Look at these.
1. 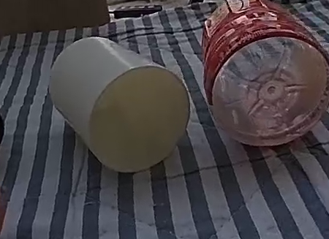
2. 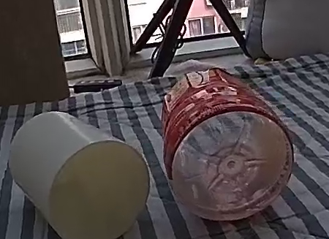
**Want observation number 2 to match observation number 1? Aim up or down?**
down

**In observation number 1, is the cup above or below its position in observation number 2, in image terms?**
above

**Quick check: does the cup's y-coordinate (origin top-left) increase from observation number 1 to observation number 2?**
yes

